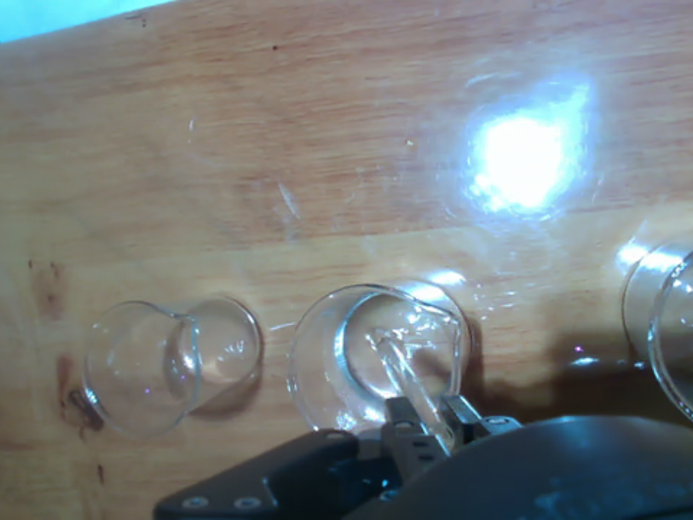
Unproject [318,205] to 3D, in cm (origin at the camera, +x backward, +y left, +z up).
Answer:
(-40.6, 1.8, 3.4)

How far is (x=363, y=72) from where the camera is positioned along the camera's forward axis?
39.6 centimetres

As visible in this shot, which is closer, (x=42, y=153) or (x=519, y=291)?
(x=519, y=291)

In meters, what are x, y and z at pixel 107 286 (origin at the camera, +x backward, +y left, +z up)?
(-0.449, 0.167, -0.019)

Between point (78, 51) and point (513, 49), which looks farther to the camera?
point (78, 51)

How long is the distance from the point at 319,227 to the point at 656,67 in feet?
0.669

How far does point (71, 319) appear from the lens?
45.8 centimetres

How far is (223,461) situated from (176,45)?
27.7 cm

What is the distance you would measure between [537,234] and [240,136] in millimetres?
193

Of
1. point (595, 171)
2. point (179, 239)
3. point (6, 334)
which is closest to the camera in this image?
point (595, 171)

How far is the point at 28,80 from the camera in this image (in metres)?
0.462

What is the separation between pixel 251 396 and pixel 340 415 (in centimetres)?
7.9

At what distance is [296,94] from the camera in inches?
16.06

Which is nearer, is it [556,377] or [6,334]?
[556,377]

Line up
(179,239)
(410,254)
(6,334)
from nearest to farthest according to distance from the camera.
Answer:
(410,254) → (179,239) → (6,334)

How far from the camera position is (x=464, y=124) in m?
0.381

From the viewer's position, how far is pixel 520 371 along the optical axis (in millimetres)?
377

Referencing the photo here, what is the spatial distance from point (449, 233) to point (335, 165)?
0.081m

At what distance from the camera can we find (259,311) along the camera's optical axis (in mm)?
419

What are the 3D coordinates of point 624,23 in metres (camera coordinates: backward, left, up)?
(-0.358, -0.148, 0.126)

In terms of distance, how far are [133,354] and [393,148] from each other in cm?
22.6

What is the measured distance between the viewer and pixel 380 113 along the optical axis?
15.52 inches

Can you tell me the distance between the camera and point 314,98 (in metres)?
0.405
